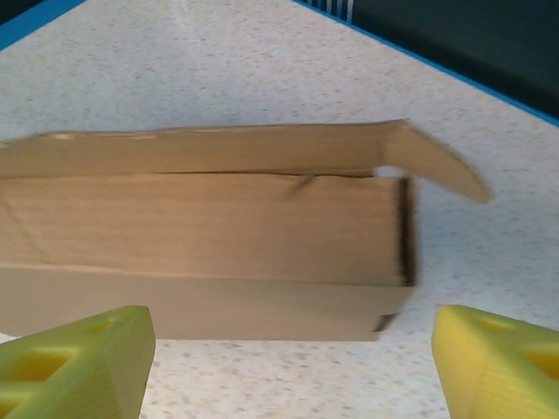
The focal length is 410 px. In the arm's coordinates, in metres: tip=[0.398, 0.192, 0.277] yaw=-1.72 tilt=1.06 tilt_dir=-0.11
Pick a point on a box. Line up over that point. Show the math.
Box: pixel (247, 232)
Going straight down, the gripper lands at: (313, 413)
Gap right in the picture ~ -0.021 m
Gap up in the picture ~ 0.050 m
Picture right, in the arm's axes = (cos(yaw), sin(yaw)) = (cos(-1.72), sin(-1.72)) = (-0.149, -0.989)
Picture up, in the arm's axes = (-sin(yaw), cos(yaw)) = (0.989, -0.149)
Move = gap right * picture right + gap up * picture up = -0.021 * (-0.149, -0.989) + 0.050 * (0.989, -0.149) = (0.053, 0.013) m
Goal = tip + move = (0.398, 0.192) + (0.053, 0.013) = (0.451, 0.205) m
Distance to move = sqrt(0.053**2 + 0.013**2) = 0.055 m
Lined up to begin with (within 0.02 m)? 0.055 >= 0.02, so no
